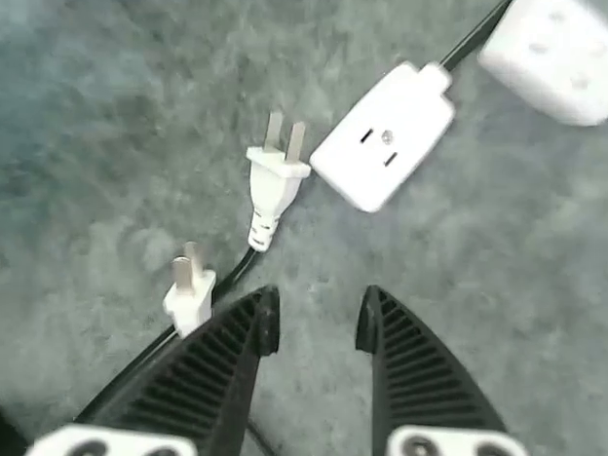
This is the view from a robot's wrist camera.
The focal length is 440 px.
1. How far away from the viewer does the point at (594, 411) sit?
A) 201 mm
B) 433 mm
A
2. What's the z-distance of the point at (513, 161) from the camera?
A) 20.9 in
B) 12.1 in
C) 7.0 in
C
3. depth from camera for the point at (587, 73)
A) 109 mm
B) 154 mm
B
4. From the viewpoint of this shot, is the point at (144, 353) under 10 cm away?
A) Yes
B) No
B
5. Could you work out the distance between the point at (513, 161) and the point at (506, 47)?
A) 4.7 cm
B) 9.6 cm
A
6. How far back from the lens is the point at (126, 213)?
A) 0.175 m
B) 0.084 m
A
